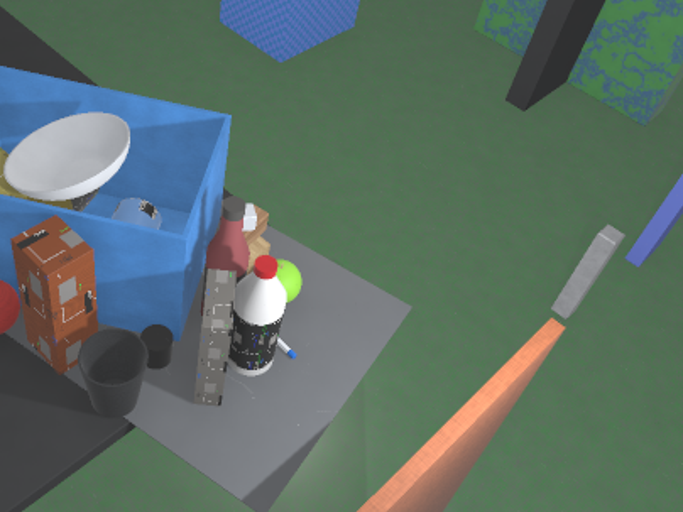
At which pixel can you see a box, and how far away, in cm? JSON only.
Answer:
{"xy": [56, 291], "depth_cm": 93.8}

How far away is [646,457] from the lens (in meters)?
2.293

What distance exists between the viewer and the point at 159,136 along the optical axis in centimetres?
119.1

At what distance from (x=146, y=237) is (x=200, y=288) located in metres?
0.240

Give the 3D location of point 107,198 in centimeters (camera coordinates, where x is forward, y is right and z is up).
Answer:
(129.3, -39.2, 9.6)

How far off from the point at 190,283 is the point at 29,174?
0.916ft

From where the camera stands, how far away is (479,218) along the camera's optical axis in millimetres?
2807

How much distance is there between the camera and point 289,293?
46.61 inches

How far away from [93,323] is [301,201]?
1684 mm

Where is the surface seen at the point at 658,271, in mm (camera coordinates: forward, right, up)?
(2798, 1045, -47)

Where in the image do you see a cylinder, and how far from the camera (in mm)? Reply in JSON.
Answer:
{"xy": [158, 345], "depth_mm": 1074}

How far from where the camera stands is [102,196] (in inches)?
50.91

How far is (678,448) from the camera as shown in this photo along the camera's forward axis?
2.333 m

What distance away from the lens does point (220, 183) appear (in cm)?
121.1

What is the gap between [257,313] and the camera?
1.020m

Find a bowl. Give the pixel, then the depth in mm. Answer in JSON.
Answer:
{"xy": [68, 156], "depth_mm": 1135}
